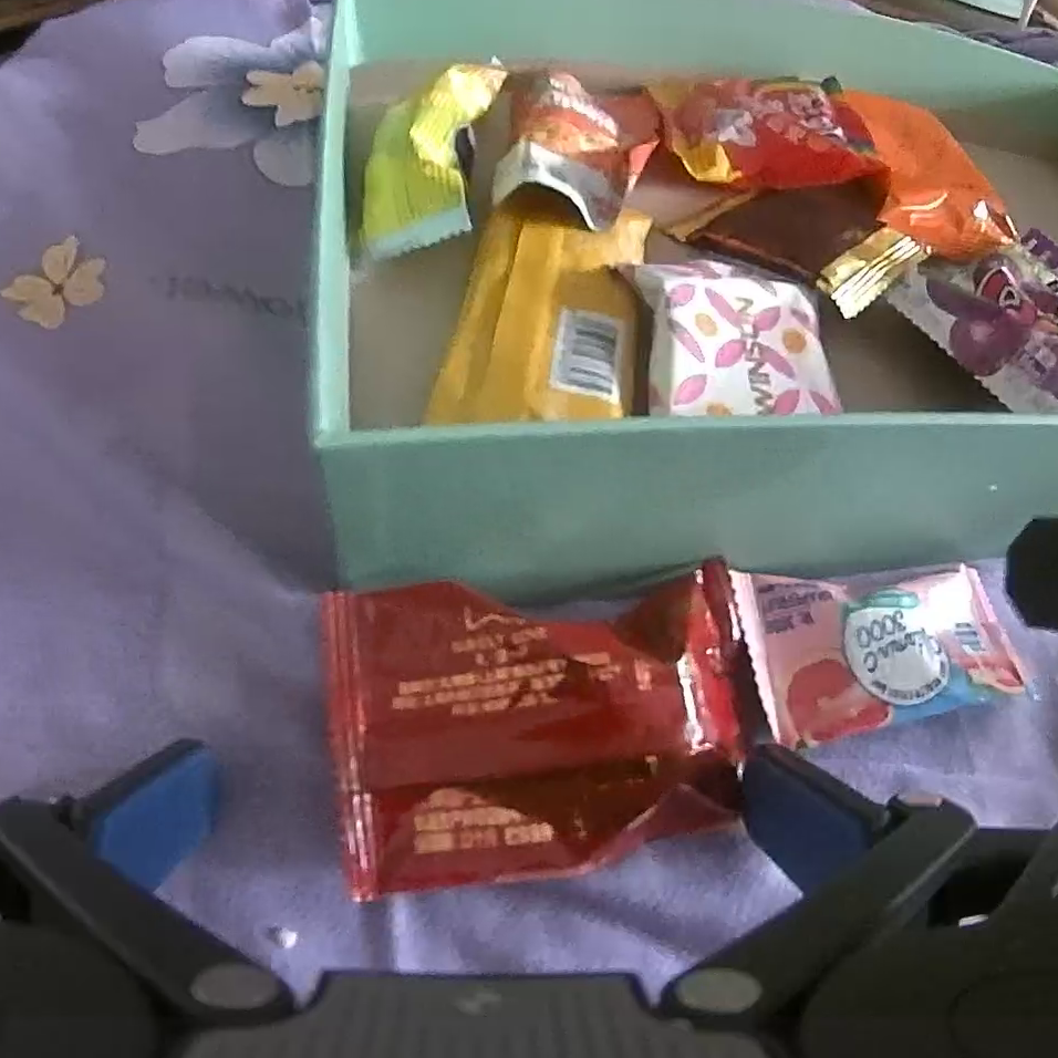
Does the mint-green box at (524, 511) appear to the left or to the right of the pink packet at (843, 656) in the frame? left
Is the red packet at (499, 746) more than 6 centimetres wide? no
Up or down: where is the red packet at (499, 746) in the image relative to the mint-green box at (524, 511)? down
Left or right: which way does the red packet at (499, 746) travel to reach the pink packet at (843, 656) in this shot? right
